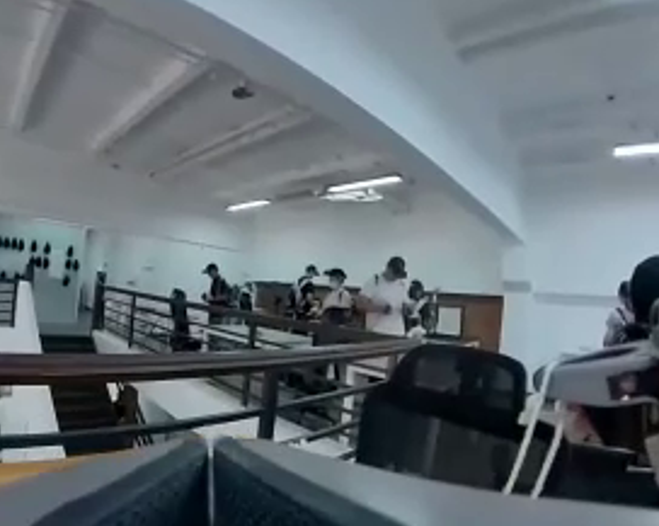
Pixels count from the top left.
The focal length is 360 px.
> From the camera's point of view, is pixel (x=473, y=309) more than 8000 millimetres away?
nope
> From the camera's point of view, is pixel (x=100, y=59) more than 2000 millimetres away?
yep
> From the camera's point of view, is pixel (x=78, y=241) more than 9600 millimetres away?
nope
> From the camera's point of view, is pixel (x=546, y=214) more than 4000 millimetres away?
yep
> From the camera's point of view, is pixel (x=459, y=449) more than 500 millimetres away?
yep
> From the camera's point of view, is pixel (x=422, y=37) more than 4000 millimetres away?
nope
